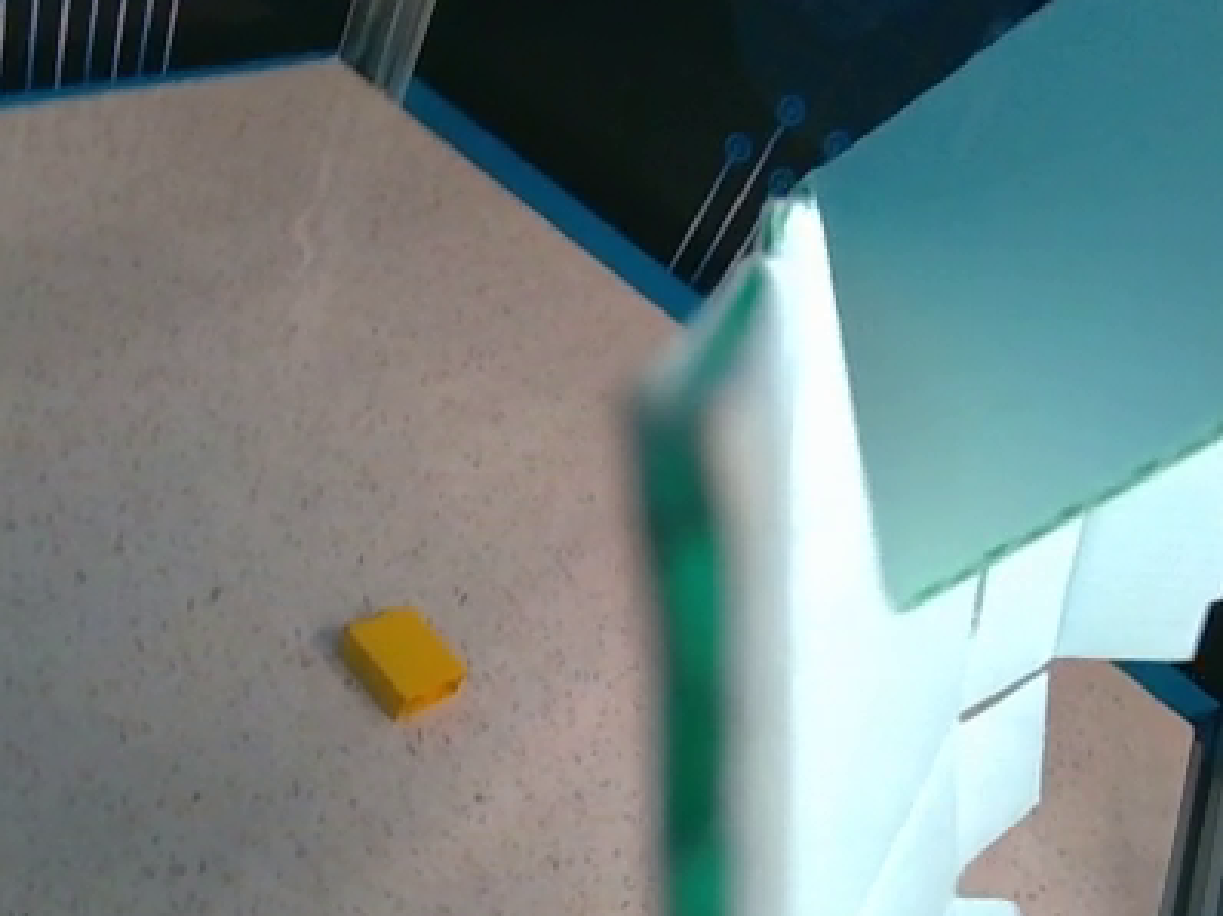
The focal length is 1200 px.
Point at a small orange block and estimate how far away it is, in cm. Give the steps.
Position in the image: (394, 653)
Edges: (367, 618), (434, 702)
Apparent size = sqrt((434 - 367)^2 + (702 - 618)^2) = 107 px
Physical size: about 4.3 cm
Depth = focal length * physical size / apparent size = 1200 * 4.3 / 107 = 48.2 cm
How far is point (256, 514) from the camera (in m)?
0.496
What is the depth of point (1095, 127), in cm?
11.4
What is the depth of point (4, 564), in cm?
42.4
